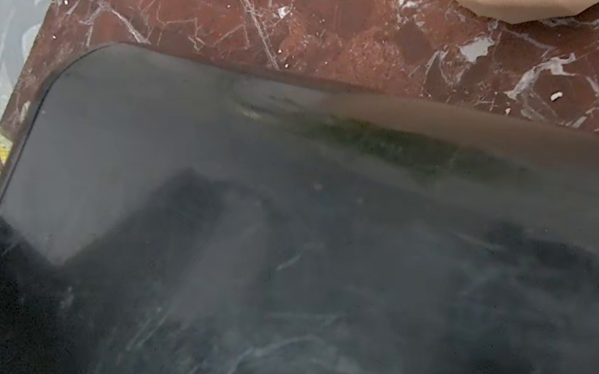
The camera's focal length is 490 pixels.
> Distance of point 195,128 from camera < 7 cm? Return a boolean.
False
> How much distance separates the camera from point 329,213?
10.0 cm.
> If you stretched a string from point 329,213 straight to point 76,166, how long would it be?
9.0 cm.
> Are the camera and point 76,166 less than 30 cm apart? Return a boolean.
True
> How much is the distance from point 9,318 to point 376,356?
11.5 cm.
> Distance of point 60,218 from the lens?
15.6 cm.
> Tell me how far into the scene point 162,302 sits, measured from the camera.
12.2 cm.
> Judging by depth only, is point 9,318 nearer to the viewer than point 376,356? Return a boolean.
False
